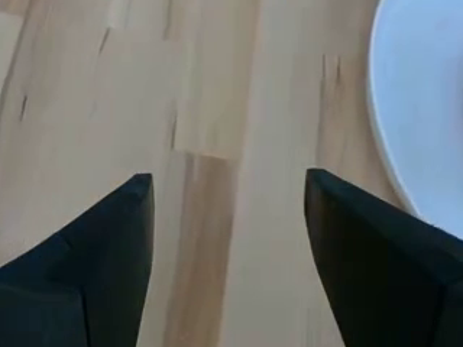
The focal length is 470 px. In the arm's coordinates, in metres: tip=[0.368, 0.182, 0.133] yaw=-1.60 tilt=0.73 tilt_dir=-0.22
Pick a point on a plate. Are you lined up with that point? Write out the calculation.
Plate: at (440, 62)
Spot straight below the gripper: (160, 244)
Error right in the image ≈ 0.181 m
Error up in the image ≈ 0.114 m
Image right, in the arm's axes = (cos(yaw), sin(yaw)) = (cos(-1.60), sin(-1.60)) = (-0.029, -1.000)
Image up, in the arm's axes = (-sin(yaw), cos(yaw)) = (1.000, -0.029)
Move = error right × image right + error up × image up = 0.181 × (-0.029, -1.000) + 0.114 × (1.000, -0.029) = (0.109, -0.184) m
Goal = tip + move = (0.368, 0.182) + (0.109, -0.184) = (0.477, -0.002) m
Distance to move = √(0.109² + (-0.184)²) = 0.214 m
Lined up (within 0.02 m)? 0.214 ≥ 0.02, so no
